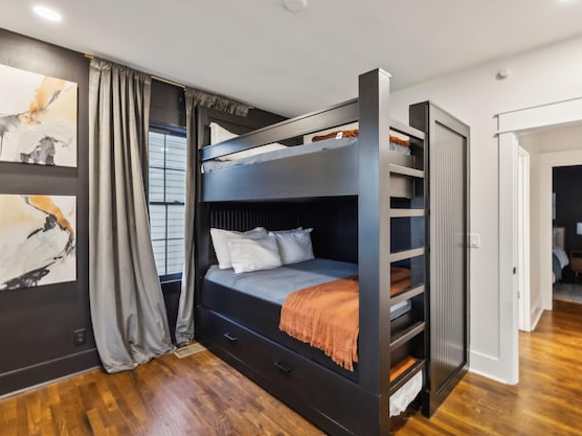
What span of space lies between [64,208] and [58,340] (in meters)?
1.03

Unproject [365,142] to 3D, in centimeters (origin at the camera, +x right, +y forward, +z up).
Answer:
(39, 153, 40)

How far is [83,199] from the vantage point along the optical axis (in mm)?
2432

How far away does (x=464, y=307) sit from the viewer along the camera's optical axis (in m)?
2.39

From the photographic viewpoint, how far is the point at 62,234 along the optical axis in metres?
2.30

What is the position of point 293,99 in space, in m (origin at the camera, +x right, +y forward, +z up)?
(0.03, 3.30, 1.34)

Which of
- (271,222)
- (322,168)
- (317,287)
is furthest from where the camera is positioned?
(271,222)

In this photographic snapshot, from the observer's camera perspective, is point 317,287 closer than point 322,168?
No

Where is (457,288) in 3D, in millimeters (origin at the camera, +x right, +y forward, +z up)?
(1313, 2288, -550)

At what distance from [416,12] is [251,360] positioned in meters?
2.65

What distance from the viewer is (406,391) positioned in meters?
1.74

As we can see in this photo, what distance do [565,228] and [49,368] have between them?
8288 mm

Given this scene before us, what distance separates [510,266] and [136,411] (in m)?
2.86

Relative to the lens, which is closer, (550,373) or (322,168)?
(322,168)

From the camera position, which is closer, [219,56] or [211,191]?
[219,56]

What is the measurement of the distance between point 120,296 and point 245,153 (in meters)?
1.70

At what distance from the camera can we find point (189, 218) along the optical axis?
2.95 metres

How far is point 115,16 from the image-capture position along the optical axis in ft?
6.16

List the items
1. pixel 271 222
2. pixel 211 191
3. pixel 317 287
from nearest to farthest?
pixel 317 287
pixel 211 191
pixel 271 222

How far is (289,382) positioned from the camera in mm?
1965

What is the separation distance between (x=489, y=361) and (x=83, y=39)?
3.95m

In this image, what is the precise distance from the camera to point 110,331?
244 cm

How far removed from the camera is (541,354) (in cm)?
263
